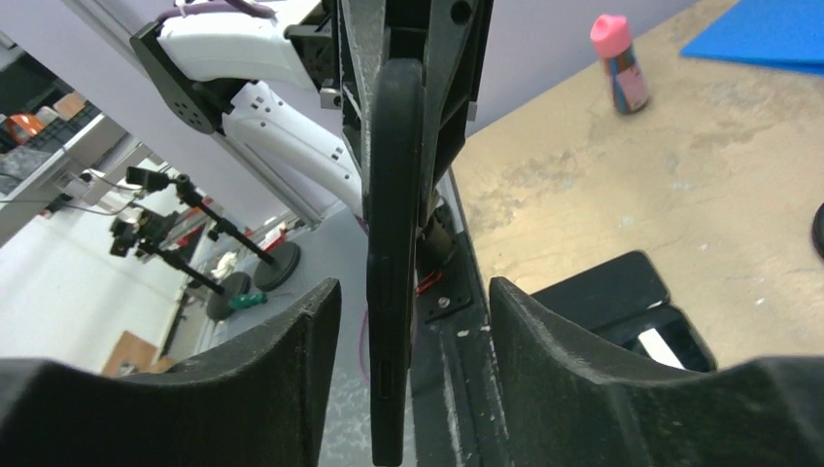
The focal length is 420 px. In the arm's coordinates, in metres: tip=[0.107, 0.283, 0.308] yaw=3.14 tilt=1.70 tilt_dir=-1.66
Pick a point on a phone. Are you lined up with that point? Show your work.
Phone: pixel (394, 242)
Going straight down, the gripper lands: below the image
Offset right in the image ≈ 0.013 m
Offset up in the image ≈ -0.013 m, after correcting for the viewing angle (in raw pixels, the point is above the landing spot)
Image right, in the arm's axes = (cos(yaw), sin(yaw)) = (cos(3.14), sin(3.14)) = (-1.000, 0.002)
Image up, in the arm's axes = (-sin(yaw), cos(yaw)) = (-0.002, -1.000)
Move = offset right · image right + offset up · image up = 0.013 · (-1.000, 0.002) + (-0.013) · (-0.002, -1.000) = (-0.013, 0.013) m
New position = tip + move = (0.107, 0.283) + (-0.013, 0.013) = (0.094, 0.296) m
Distance to move = √((-0.013)² + 0.013²) = 0.018 m
Lined up (within 0.02 m)? 0.018 < 0.02, so yes
